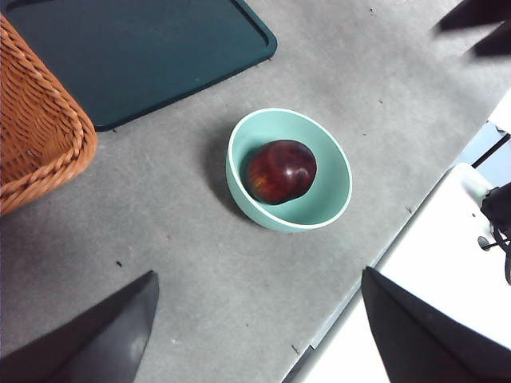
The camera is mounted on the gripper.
**Question:** how far is the bowl at pixel (323, 191) away from the gripper tips
Answer in mm. Use a full sentence.
**Answer:** The distance separating the bowl at pixel (323, 191) from the fingertips is 241 mm.

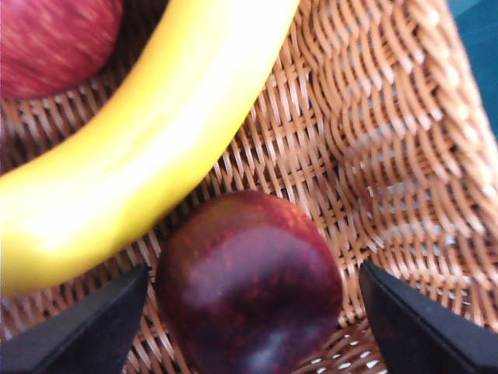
**Question:** how far is the yellow banana away from the gripper tips
Answer in mm. Use a full sentence.
**Answer:** The distance separating the yellow banana from the fingertips is 56 mm.

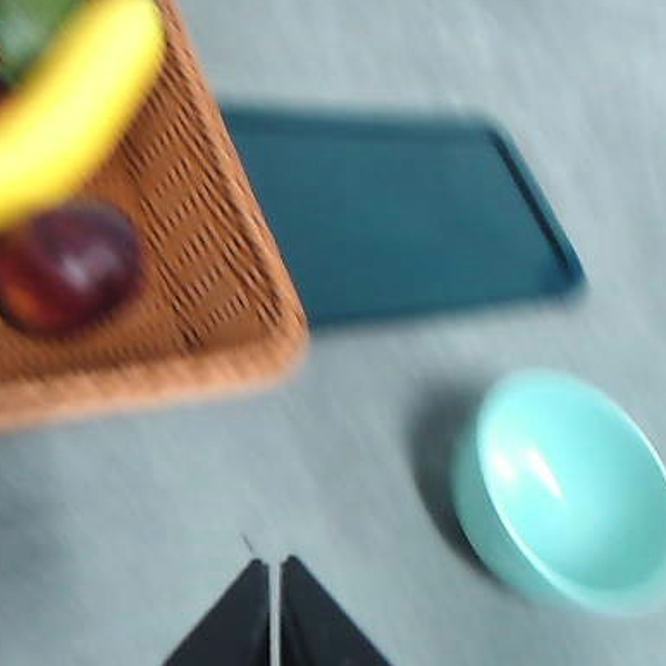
**Question:** how far is the banana at pixel (7, 135) away from the gripper tips
Answer in mm. Use a full sentence.
**Answer:** The distance separating the banana at pixel (7, 135) from the fingertips is 290 mm.

